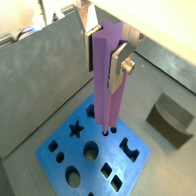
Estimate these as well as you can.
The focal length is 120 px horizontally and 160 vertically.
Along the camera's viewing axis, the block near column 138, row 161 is three hundred twenty-two millimetres out.
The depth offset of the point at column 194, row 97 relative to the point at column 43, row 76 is eighty-eight millimetres.
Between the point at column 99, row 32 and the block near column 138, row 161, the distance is two hundred eighty-five millimetres.
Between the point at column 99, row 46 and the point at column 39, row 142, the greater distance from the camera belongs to the point at column 39, row 142.
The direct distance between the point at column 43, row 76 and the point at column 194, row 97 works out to six hundred five millimetres.
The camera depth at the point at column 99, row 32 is one hundred thirty-five millimetres.
